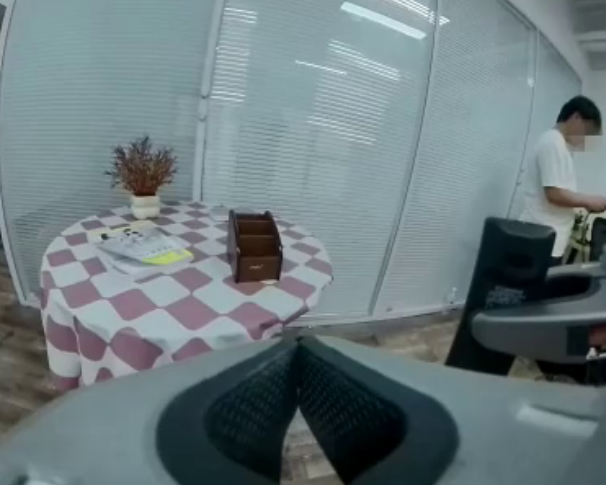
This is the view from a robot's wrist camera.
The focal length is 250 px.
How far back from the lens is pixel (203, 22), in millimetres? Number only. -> 743
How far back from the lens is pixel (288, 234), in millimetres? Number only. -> 844
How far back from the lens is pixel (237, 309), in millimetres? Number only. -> 441
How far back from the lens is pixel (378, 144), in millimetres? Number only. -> 1158
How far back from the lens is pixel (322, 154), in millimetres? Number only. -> 1108
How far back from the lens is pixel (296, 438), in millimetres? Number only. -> 838
